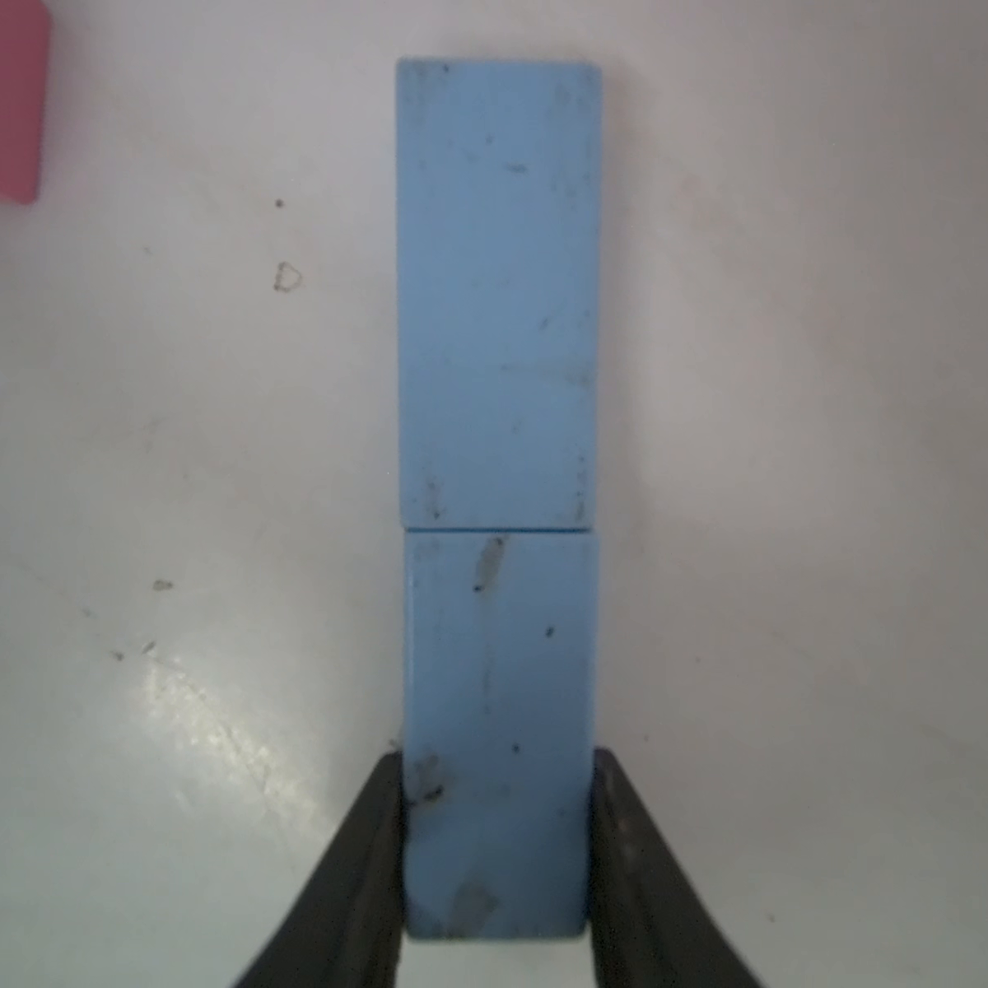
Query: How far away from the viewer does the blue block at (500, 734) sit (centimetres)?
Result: Around 8.3 centimetres.
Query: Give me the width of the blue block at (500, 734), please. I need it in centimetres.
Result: Around 2.8 centimetres.
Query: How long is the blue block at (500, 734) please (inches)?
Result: Around 2.3 inches.
